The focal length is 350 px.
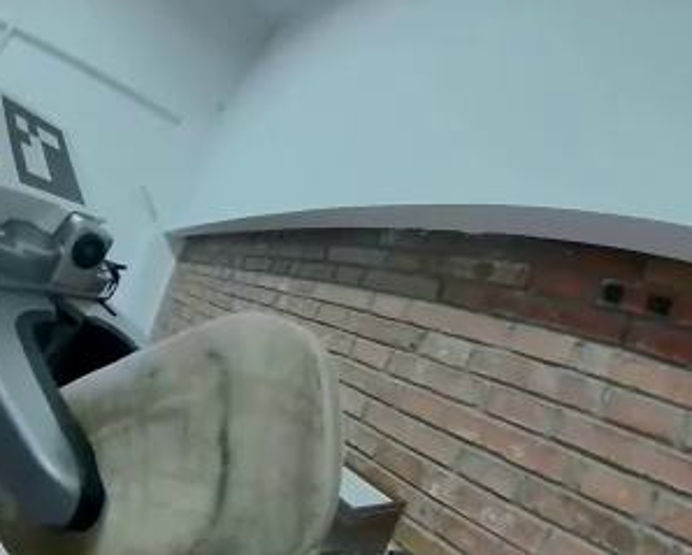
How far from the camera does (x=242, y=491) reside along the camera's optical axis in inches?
2.97

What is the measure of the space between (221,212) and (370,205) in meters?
0.86

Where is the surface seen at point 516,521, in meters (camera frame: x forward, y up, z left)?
(0.403, -0.359, -0.258)

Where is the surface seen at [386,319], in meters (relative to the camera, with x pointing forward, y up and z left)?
(0.787, -0.091, -0.090)

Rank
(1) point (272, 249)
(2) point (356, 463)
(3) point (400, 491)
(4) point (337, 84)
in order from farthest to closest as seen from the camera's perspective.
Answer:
(1) point (272, 249), (4) point (337, 84), (2) point (356, 463), (3) point (400, 491)

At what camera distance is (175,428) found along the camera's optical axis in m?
0.09

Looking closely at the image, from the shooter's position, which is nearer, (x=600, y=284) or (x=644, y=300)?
(x=644, y=300)

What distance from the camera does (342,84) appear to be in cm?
116.6

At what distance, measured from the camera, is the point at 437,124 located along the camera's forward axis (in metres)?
0.73

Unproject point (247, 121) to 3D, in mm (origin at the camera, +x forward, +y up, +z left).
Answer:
(1773, 774, 485)

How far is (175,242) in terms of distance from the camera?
2253mm

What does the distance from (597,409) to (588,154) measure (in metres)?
0.38

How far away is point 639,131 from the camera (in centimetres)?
42.1

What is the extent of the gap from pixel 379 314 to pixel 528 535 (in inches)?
21.63

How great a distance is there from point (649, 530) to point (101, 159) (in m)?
2.69

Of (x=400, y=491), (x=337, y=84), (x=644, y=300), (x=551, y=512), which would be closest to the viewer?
(x=551, y=512)

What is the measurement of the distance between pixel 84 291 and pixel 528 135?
63.0cm

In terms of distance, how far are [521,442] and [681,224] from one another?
1.274ft

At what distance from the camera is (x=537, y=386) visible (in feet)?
1.61

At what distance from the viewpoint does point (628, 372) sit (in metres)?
0.41

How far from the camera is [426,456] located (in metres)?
0.56

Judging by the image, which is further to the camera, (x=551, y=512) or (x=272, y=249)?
(x=272, y=249)

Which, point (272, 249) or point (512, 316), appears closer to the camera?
point (512, 316)
